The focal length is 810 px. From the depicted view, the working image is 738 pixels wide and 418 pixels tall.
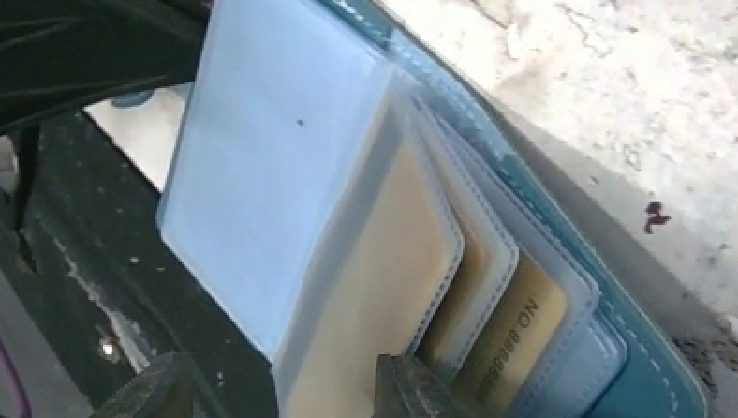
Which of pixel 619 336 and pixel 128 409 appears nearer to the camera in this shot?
pixel 128 409

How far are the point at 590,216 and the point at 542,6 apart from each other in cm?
3.9

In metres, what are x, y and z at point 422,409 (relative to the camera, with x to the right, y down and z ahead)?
(0.007, 0.028, 0.111)

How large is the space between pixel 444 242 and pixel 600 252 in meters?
0.032

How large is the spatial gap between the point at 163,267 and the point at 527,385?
171 millimetres

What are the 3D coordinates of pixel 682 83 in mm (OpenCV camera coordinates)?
(50, -20, 133)

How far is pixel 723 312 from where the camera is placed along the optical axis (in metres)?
0.134

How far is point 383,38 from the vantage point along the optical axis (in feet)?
0.575

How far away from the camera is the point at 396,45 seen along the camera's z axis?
17.2 cm

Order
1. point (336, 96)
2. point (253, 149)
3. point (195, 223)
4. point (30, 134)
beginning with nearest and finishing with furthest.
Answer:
1. point (336, 96)
2. point (253, 149)
3. point (195, 223)
4. point (30, 134)

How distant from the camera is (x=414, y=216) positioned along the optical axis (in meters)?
0.147

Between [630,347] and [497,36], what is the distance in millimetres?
64

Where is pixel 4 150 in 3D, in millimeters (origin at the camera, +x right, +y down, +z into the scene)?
(-162, -26, 354)

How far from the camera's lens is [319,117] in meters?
0.188

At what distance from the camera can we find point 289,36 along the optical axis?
0.619ft

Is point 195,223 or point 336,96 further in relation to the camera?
point 195,223

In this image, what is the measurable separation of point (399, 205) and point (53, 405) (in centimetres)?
29.6

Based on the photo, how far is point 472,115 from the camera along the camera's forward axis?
15.9 centimetres

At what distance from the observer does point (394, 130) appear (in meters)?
0.162

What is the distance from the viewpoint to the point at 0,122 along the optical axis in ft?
0.682

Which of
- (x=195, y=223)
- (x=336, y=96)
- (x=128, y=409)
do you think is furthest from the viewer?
(x=195, y=223)

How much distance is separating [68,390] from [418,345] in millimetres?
269

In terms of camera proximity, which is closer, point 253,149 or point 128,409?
point 128,409
